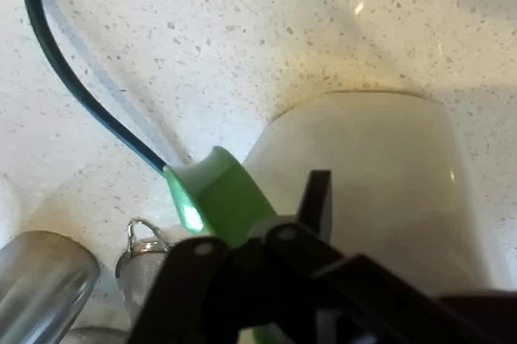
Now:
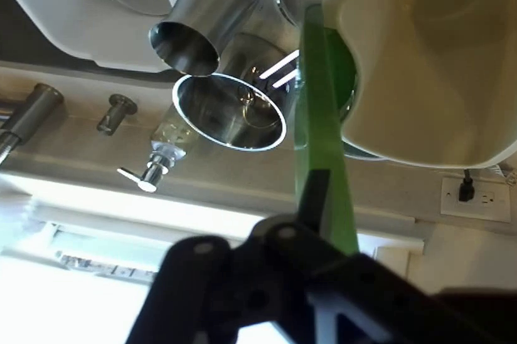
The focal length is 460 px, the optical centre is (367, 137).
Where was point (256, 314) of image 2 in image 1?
on the gripper
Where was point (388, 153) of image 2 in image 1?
out of view
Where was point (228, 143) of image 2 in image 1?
out of view
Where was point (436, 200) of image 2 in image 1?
out of view
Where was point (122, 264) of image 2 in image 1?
out of view
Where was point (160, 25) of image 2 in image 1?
out of view
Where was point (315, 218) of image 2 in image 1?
on the gripper
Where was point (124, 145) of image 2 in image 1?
out of view
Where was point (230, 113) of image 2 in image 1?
out of view
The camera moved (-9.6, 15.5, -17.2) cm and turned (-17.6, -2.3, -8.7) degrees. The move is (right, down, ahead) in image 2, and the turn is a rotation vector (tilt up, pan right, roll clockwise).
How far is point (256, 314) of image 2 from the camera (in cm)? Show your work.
Same point in image 1: it moves with the camera, so can't triangulate
Estimated depth ≈ 11.5 cm
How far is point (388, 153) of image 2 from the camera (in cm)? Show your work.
Same point in image 1: out of view, so can't triangulate
Estimated depth ≈ 48.2 cm
